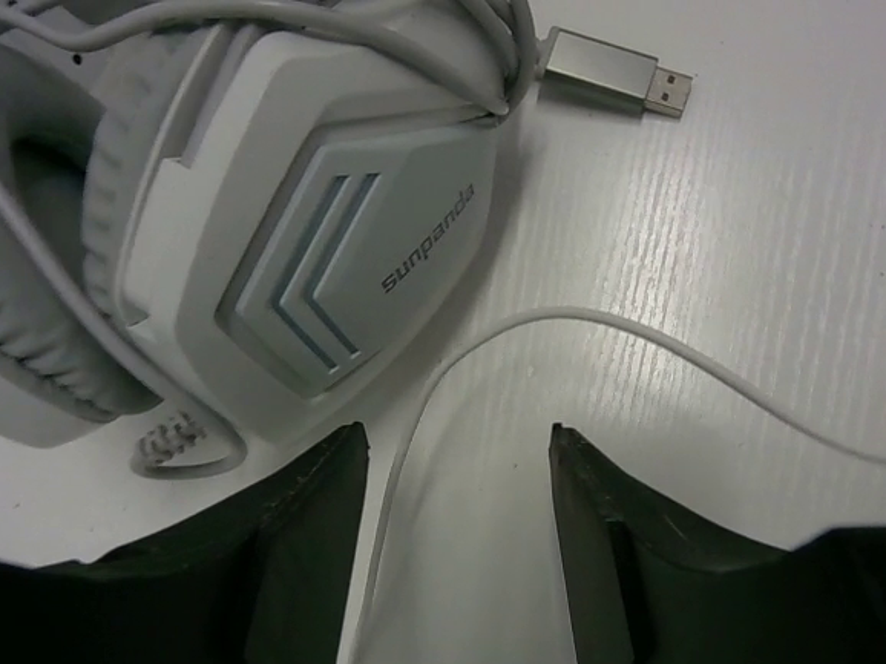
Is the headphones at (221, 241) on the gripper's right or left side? left
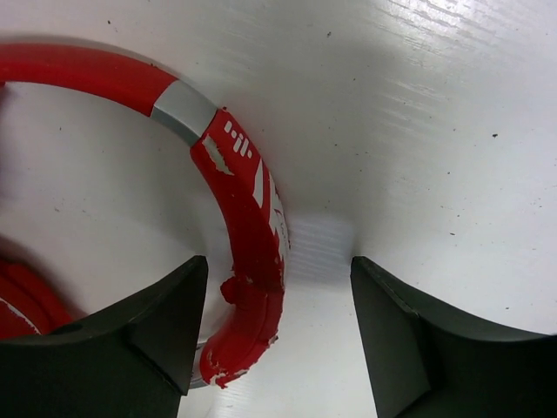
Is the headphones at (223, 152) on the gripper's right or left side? left
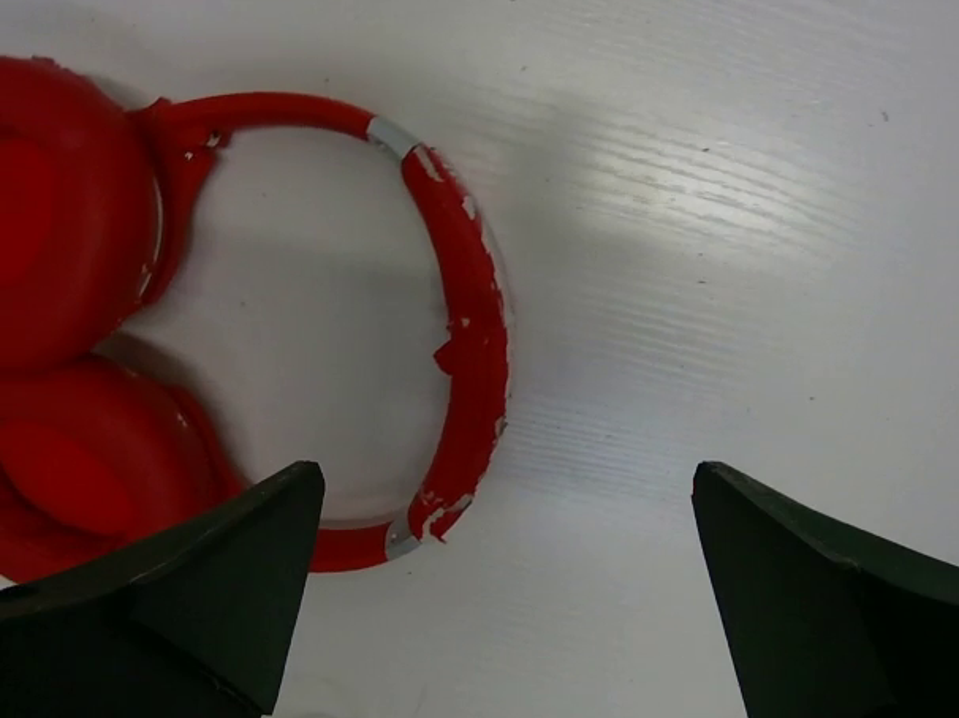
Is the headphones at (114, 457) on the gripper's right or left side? left
